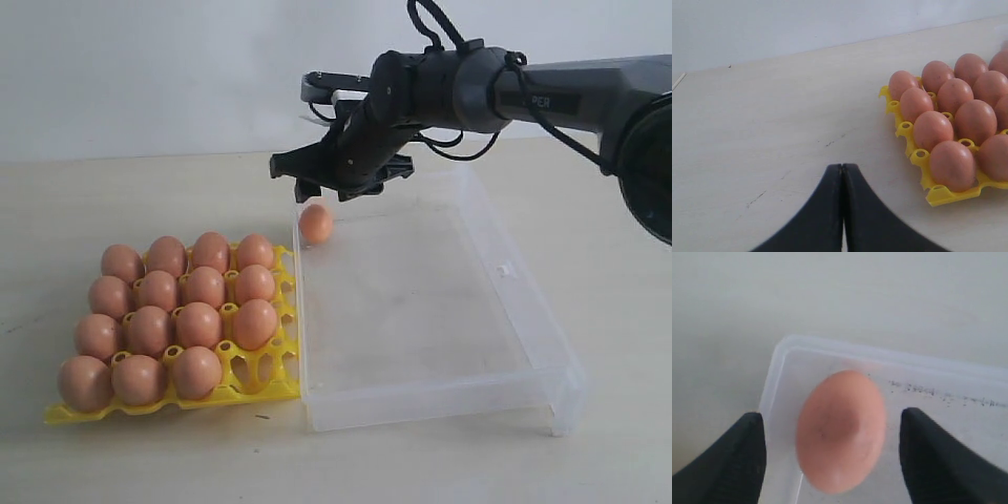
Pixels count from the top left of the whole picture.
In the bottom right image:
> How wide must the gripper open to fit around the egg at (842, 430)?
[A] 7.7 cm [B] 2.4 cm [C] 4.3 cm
C
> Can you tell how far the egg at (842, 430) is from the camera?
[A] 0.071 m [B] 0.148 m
B
